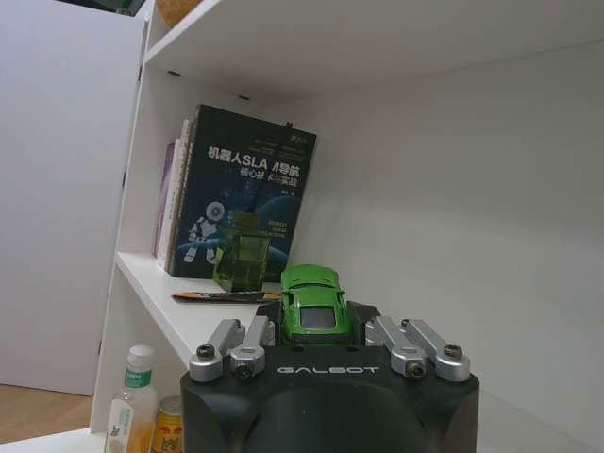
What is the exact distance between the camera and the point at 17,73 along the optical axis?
4.135ft

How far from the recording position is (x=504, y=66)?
0.369 m

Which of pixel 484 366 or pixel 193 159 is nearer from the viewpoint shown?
pixel 484 366

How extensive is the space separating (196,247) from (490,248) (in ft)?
1.294

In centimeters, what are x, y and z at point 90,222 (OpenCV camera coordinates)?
(-80.4, -3.0, 142.9)

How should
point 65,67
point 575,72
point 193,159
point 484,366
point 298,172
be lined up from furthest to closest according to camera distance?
point 65,67 → point 298,172 → point 193,159 → point 484,366 → point 575,72

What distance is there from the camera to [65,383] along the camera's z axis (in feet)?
4.909

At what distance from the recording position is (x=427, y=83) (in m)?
0.450

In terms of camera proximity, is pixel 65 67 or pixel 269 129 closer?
pixel 269 129

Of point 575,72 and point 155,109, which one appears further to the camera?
point 155,109

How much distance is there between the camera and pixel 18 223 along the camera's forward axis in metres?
1.344

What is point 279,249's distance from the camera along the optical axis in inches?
24.90

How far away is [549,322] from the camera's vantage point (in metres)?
0.316

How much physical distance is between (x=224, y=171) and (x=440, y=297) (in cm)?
35.2

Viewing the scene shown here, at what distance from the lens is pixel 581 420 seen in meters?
0.290

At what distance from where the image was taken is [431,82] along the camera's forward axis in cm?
44.3

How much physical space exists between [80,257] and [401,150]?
1.406 m

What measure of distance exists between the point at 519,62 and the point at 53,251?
157.5 cm

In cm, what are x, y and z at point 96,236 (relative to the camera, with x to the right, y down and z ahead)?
(-78.6, 2.5, 144.3)

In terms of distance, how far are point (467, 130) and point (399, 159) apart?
95mm

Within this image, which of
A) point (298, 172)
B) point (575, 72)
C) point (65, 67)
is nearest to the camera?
point (575, 72)

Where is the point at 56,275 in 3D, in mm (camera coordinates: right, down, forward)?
(-935, 175, 1425)

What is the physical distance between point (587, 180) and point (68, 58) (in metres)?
1.550
